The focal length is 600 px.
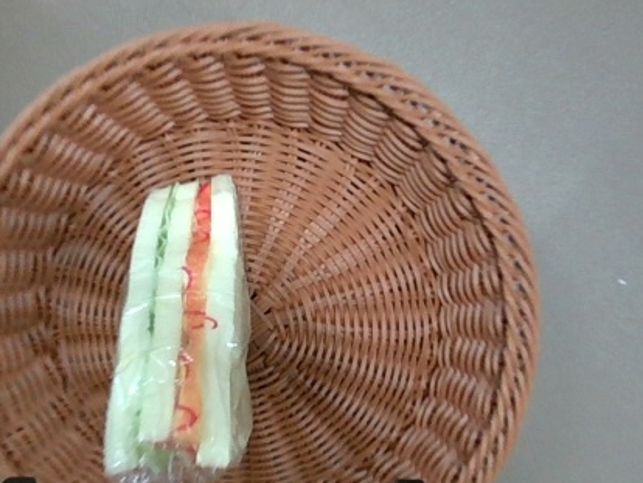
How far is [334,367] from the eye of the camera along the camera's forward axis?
32.6 cm

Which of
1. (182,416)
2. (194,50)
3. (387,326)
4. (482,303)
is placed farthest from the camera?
(387,326)

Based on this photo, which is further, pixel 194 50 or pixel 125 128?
pixel 125 128

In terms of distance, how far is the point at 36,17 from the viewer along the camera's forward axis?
32.9 cm

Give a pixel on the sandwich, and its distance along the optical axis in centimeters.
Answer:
(180, 342), 24.5 centimeters

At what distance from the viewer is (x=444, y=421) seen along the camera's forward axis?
31.6 centimetres

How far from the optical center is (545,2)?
1.092ft

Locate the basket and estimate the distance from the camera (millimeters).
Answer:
[417, 225], 326 millimeters

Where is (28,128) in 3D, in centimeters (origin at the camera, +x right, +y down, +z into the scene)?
(-14.0, -5.4, 28.2)

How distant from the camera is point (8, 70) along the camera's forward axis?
1.083 ft

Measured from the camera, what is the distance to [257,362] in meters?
0.327

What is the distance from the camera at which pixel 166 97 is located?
302 mm

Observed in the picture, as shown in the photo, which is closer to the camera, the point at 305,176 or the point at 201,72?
the point at 201,72

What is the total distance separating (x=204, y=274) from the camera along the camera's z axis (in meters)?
0.269

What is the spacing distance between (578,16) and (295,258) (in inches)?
7.53

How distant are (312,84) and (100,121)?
0.351ft

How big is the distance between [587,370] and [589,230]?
78mm

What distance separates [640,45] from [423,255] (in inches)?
6.04

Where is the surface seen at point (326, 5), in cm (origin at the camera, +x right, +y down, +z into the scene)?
(0.2, -12.4, 33.1)
